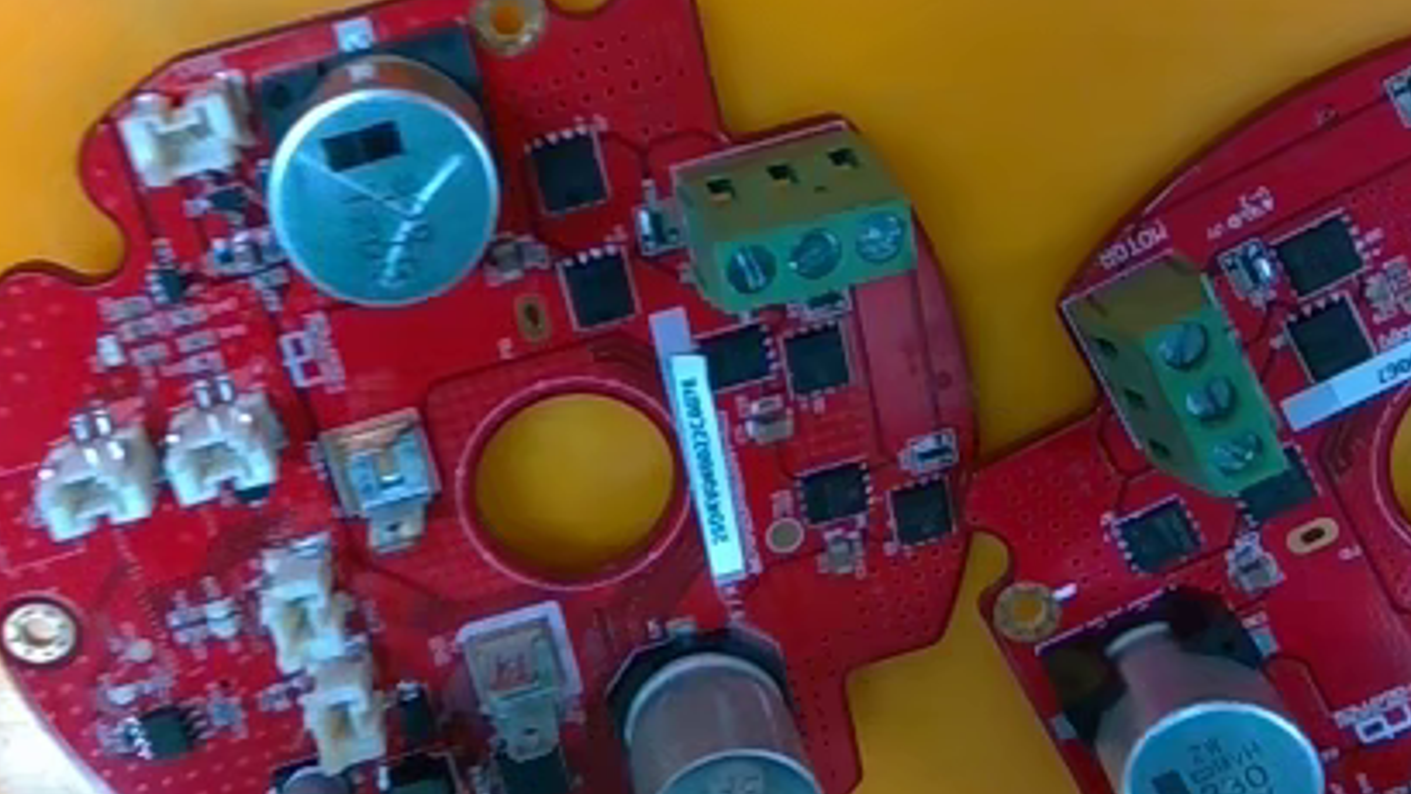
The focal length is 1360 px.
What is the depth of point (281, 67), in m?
0.108
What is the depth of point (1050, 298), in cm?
12.1
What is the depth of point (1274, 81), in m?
0.113
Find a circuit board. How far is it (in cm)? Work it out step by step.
Pixel: (239, 523)
Edge pixels: (5, 655), (922, 245)
Apparent size = sqrt((922 - 5)^2 + (655 - 245)^2) = 1004 px
True size ≈ 8.8 cm
Depth = focal length * true size / apparent size = 1360 * 8.8 / 1004 = 11.9 cm
